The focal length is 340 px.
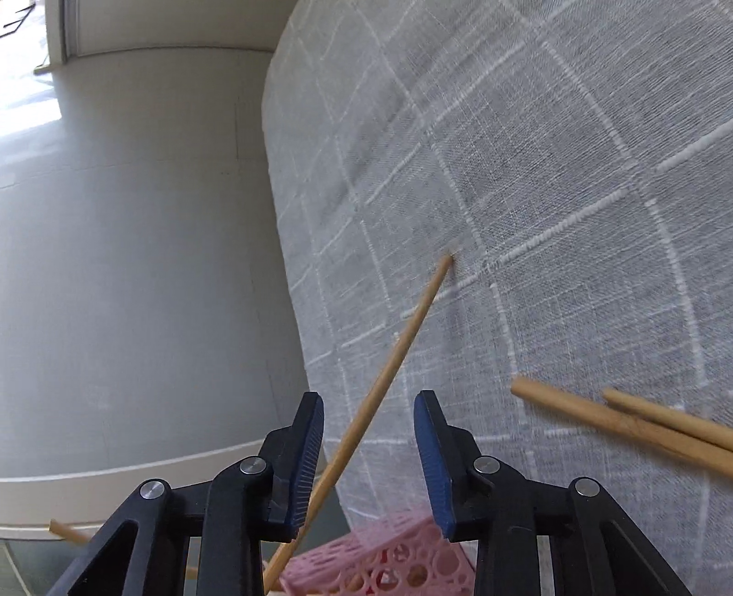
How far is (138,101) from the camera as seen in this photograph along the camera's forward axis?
46.1 cm

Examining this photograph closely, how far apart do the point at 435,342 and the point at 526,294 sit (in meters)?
0.052

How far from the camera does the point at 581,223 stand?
86 millimetres

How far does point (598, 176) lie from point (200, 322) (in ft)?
1.705

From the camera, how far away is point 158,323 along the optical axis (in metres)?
0.446

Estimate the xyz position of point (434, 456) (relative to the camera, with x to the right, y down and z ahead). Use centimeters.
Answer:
(1.5, 3.4, 7.3)

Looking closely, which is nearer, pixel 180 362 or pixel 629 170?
pixel 629 170

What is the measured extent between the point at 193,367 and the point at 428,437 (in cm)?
47.6

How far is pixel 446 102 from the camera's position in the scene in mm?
119

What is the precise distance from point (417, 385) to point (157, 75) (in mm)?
767

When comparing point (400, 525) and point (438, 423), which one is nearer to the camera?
point (438, 423)

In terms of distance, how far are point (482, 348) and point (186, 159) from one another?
59.6cm

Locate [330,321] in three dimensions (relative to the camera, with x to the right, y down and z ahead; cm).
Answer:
(-2.6, 0.8, 23.2)

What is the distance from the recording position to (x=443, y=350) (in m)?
0.145

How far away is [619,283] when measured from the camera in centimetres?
7.9

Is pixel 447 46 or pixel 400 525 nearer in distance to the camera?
pixel 447 46

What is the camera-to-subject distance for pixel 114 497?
0.269 meters

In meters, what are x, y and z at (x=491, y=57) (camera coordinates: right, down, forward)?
(0.046, -0.094, 0.096)

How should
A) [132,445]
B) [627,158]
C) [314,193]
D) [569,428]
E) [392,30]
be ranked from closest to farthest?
[627,158], [569,428], [392,30], [314,193], [132,445]

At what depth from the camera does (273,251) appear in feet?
1.836

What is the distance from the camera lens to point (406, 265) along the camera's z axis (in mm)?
158

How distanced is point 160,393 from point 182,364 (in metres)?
0.057

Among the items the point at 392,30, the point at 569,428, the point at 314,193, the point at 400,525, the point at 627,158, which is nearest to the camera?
the point at 627,158
